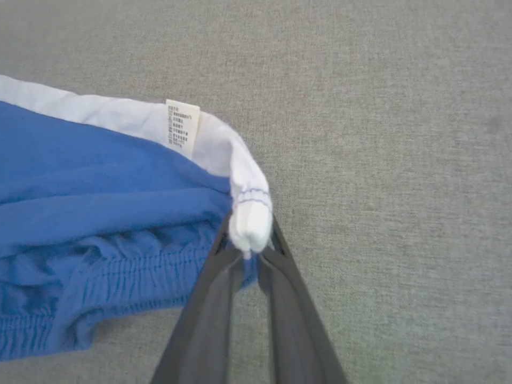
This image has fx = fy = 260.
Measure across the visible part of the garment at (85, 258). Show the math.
Physical span ≈ 15.6 cm
Edge pixels: (85, 96), (85, 348)
Apparent span = 348 - 96 = 252 px
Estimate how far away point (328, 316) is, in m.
0.119
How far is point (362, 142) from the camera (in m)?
0.141
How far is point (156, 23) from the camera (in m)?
0.209
